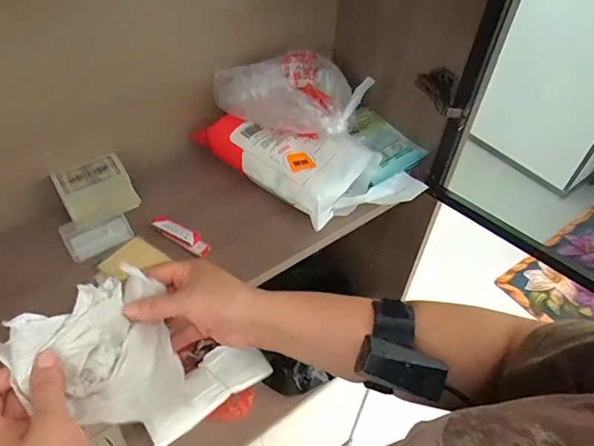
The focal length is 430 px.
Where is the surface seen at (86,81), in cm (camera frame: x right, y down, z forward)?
(-29.3, -19.7, 59.8)

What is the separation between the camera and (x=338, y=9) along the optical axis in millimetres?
700

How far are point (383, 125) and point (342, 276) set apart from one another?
40.8cm

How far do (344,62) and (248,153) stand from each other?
0.932ft

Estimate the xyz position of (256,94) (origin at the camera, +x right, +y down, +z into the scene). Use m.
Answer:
(-0.057, -0.180, 0.601)

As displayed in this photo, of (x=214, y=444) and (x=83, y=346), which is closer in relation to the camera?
(x=83, y=346)

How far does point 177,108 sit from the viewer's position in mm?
633

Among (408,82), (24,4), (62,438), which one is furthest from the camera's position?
(408,82)

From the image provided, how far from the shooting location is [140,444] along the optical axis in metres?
0.83

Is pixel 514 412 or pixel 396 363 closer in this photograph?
pixel 514 412

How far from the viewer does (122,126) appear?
0.63 m

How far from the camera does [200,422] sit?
34.77 inches

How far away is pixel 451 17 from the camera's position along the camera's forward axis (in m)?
0.53

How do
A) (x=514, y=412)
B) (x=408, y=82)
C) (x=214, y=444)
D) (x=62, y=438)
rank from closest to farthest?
(x=514, y=412), (x=62, y=438), (x=408, y=82), (x=214, y=444)

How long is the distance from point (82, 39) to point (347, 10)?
1.300 feet

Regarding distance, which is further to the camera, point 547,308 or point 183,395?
point 547,308

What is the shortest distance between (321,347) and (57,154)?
47.7 centimetres

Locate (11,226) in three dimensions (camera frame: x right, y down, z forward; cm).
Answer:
(-39.3, 0.5, 59.1)

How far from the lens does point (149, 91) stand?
61.5 centimetres

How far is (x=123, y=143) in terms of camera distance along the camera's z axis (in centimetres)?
63.5

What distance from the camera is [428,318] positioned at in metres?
0.39

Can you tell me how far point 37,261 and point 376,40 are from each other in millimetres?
603

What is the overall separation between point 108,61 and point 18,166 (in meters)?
0.19
